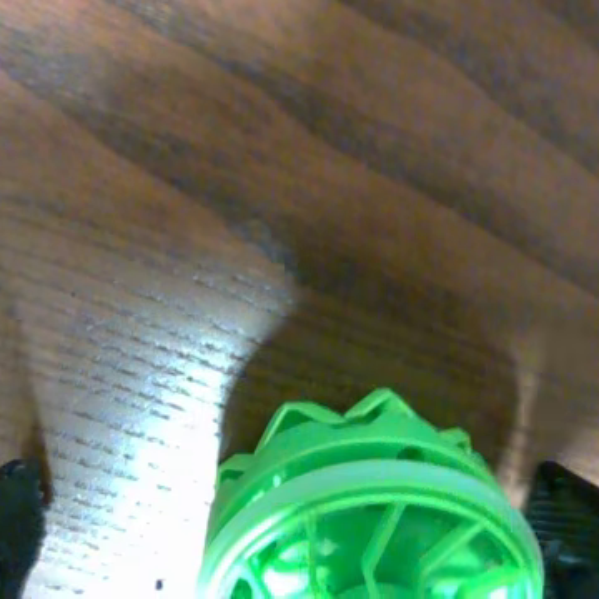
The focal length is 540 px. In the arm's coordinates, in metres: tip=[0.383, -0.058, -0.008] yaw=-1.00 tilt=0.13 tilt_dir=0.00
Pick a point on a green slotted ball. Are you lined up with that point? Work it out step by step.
Green slotted ball: at (371, 509)
Going straight down, the gripper lands at: (269, 491)
Offset right in the picture ≈ 0.013 m
Offset up in the picture ≈ 0.013 m, after correcting for the viewing angle (in raw pixels, the point is below the landing spot)
Picture right, in the arm's axes = (cos(yaw), sin(yaw)) = (cos(-1.00), sin(-1.00)) = (0.540, -0.841)
Picture up, in the arm's axes = (-sin(yaw), cos(yaw)) = (0.841, 0.540)
Move = offset right · picture right + offset up · picture up = 0.013 · (0.540, -0.841) + 0.013 · (0.841, 0.540) = (0.018, -0.004) m
Target = tip + move = (0.383, -0.058) + (0.018, -0.004) = (0.401, -0.062) m
Distance to move = √(0.018² + (-0.004)²) = 0.018 m
Lined up (within 0.02 m)? 0.018 < 0.02, so yes
